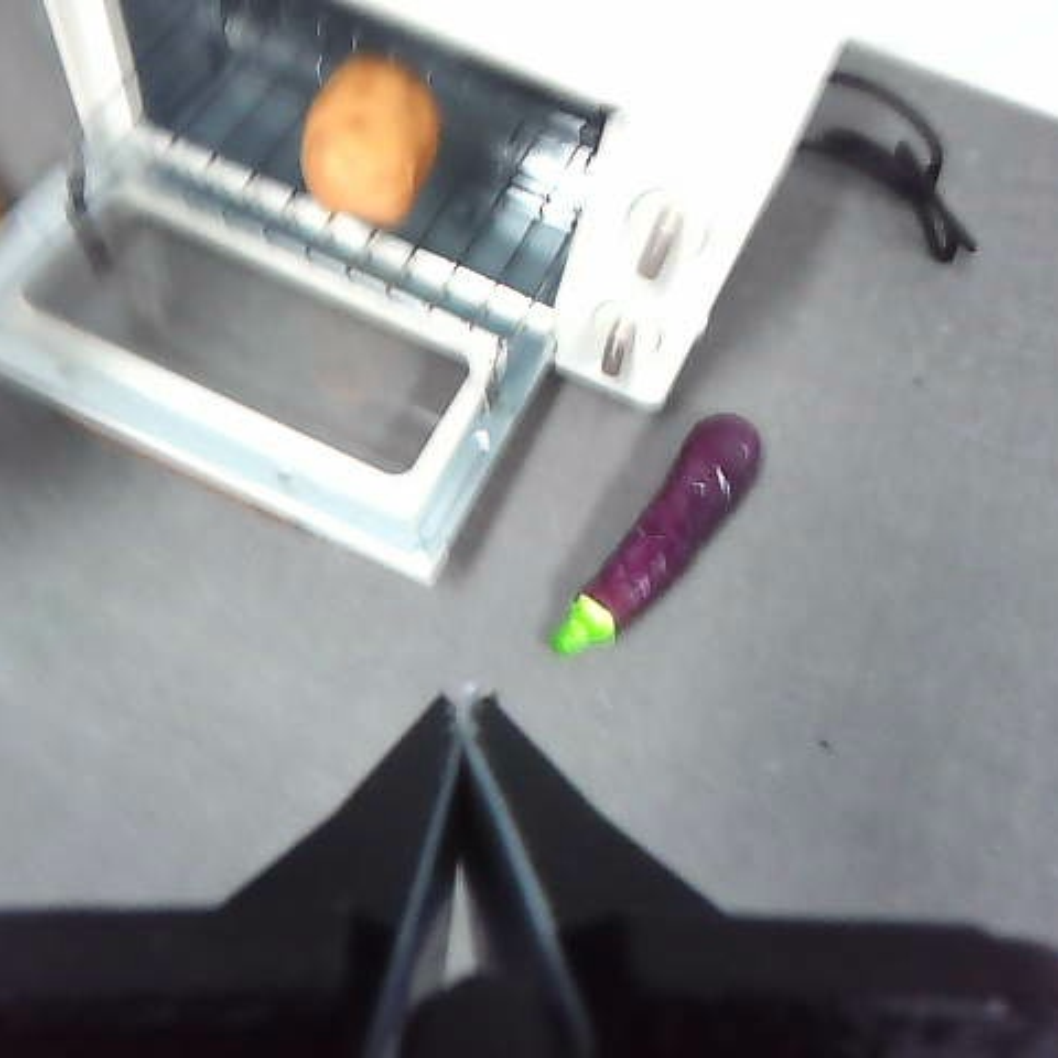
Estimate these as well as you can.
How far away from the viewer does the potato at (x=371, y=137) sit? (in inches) 18.4 inches
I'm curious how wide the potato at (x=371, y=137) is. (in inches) 2.6 inches
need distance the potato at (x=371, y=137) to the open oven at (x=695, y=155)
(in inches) 6.1 inches
